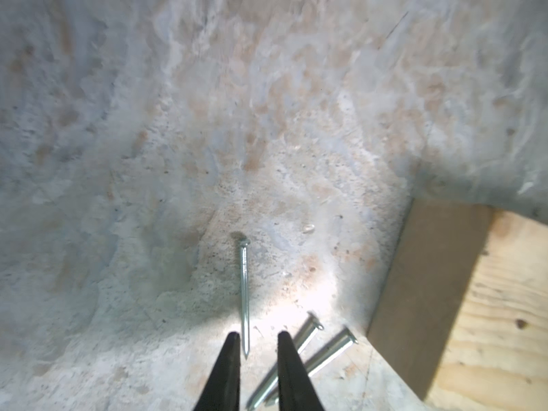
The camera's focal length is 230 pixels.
- the block located at (x=502, y=302) side relative to gripper (left/right): right
- the loose nail located at (x=244, y=291) relative offset (hand frame): 0.01m to the left; 0.00m up; 0.02m forward
- distance camera to the block located at (x=502, y=302): 0.09m
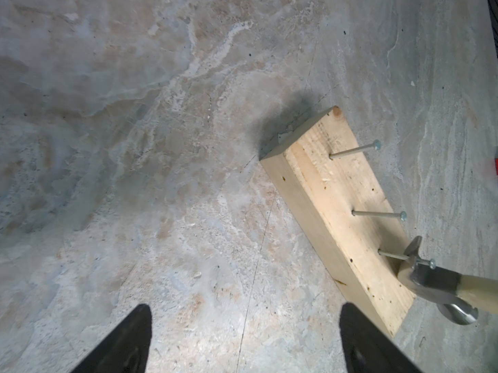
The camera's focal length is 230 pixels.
- the pale wooden block located at (x=340, y=214) side relative to gripper (left/right): right
- distance camera to the pale wooden block located at (x=340, y=214): 0.20m
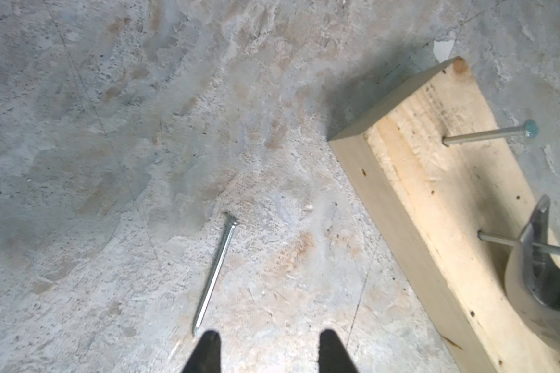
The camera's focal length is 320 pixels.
- the nail located at (x=497, y=239) side relative to gripper (left/right): right
- distance camera to the nail located at (x=497, y=239): 0.17m
